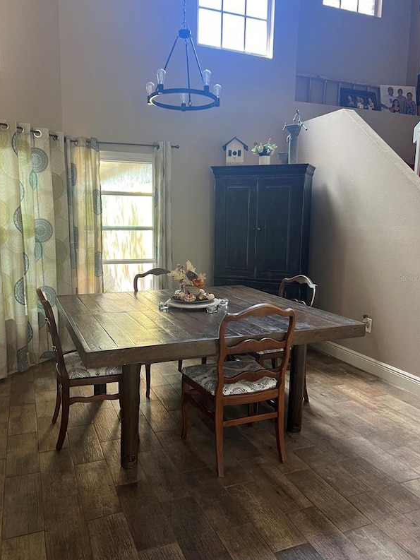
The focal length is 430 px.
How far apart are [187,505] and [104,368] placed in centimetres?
91

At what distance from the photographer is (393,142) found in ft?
17.9

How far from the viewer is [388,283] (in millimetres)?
3727

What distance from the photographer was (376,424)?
292 cm

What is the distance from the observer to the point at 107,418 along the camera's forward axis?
295 centimetres

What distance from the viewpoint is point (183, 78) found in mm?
4660

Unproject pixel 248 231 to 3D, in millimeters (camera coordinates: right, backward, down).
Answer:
(411, -4534, -509)

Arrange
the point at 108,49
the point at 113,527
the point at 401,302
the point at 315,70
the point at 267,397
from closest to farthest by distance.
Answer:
the point at 113,527
the point at 267,397
the point at 401,302
the point at 108,49
the point at 315,70

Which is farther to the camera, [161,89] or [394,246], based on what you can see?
[394,246]

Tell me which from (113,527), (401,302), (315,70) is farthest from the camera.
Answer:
(315,70)

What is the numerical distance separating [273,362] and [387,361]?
3.83 ft

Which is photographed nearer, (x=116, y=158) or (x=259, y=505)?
(x=259, y=505)

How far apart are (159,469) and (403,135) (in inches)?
200

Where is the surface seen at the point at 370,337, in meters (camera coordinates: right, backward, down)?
(1.47, -3.92, 0.52)

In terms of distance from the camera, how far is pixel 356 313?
4.10 m

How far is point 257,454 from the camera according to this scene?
253 centimetres

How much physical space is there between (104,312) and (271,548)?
1.65 m

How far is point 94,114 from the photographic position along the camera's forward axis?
4303mm

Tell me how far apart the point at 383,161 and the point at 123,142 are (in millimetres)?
2537

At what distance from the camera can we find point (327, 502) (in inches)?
82.7

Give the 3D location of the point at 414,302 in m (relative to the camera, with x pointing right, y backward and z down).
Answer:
(1.66, -3.48, 0.18)

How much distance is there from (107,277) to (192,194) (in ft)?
4.29

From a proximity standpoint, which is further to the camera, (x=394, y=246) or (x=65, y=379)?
(x=394, y=246)
